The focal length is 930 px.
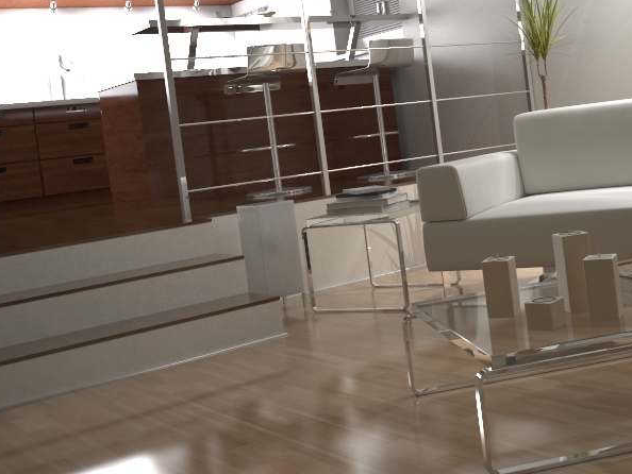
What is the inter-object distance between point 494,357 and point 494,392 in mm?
648

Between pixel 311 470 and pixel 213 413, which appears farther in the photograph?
pixel 213 413

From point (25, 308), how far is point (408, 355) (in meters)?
1.50

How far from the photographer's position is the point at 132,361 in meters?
3.32

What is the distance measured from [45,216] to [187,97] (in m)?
1.43

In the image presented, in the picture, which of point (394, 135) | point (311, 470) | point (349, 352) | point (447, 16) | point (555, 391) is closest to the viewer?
point (311, 470)

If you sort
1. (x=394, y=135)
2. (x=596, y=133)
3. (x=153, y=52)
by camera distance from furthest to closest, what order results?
(x=153, y=52), (x=394, y=135), (x=596, y=133)

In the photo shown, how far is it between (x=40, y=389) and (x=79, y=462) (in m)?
0.80

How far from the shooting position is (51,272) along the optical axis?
12.1ft

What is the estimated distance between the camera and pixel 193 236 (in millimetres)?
3975

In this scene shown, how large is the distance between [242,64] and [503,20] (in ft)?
11.0

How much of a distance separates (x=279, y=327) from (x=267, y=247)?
0.56 m

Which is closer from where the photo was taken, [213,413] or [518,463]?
[518,463]

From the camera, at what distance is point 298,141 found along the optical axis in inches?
237

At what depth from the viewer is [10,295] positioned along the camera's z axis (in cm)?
351

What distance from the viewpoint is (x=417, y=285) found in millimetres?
4328

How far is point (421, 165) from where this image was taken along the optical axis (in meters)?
6.41

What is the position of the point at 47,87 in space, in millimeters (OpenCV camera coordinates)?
(-2053, -1155, 7281)

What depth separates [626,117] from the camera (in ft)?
11.9

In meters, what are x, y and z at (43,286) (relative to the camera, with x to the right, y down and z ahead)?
(-1.03, 0.18, 3.66)

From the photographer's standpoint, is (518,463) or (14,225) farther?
(14,225)

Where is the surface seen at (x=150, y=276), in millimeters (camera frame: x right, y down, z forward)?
(-620, 145, 3616)

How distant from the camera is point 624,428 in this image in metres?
2.07
